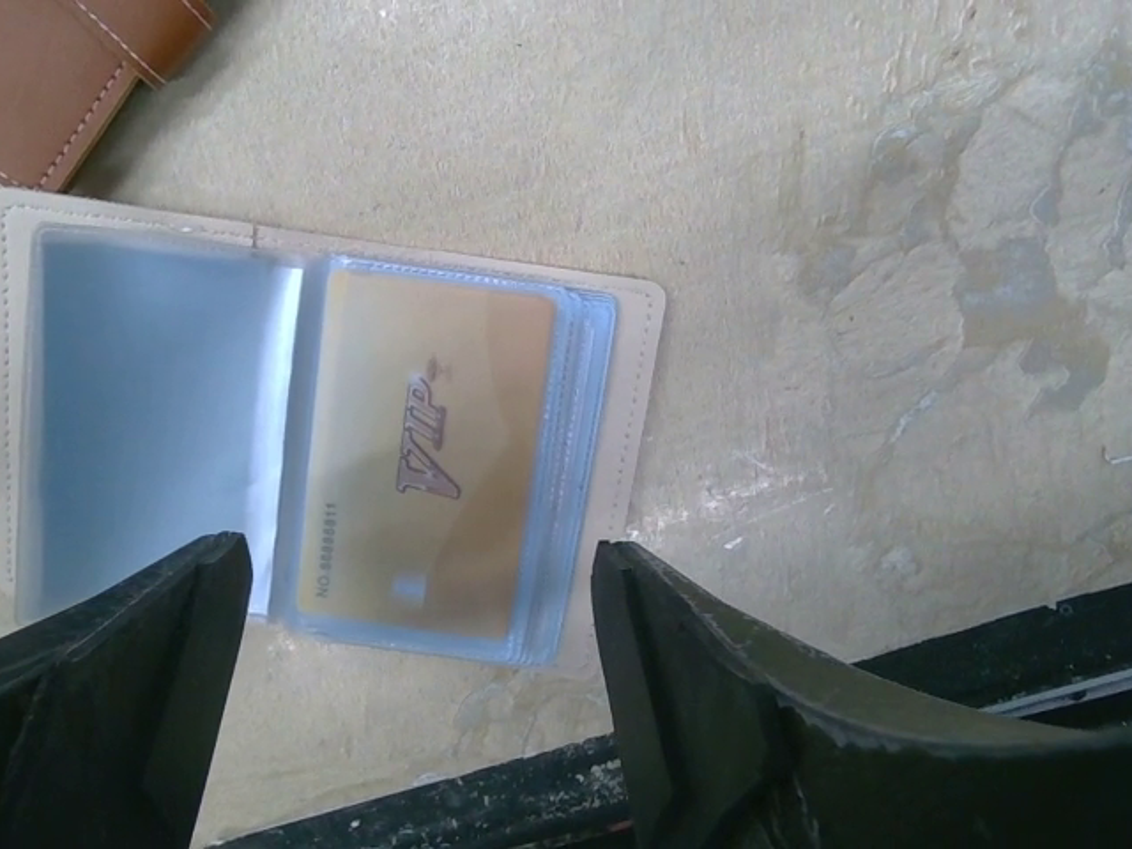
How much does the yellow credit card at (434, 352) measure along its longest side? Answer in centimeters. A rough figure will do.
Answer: About 8 centimetres.
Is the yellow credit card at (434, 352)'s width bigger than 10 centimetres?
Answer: No.
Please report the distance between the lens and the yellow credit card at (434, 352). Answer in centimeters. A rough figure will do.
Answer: It's roughly 18 centimetres from the lens.
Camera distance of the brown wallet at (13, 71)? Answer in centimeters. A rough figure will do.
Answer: It's about 16 centimetres away.
